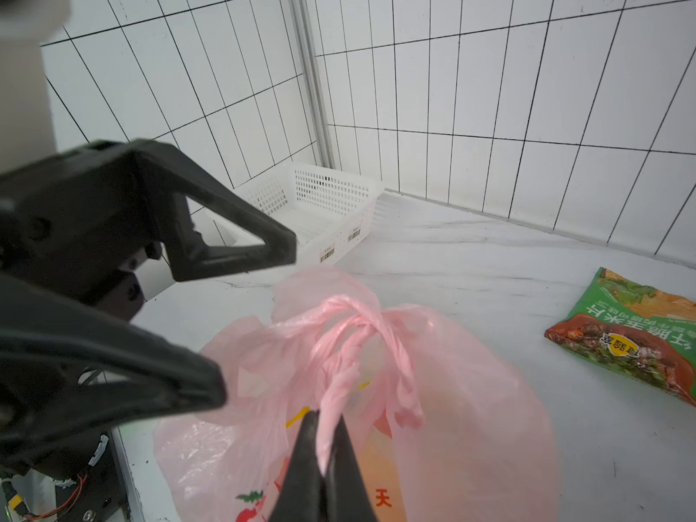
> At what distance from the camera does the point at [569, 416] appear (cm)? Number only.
34.2
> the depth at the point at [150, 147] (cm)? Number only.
11.9
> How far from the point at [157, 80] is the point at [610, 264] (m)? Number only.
0.839
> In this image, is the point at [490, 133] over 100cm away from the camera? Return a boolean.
false
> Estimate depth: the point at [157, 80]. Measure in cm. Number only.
53.3
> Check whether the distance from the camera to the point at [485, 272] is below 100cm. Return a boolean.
true
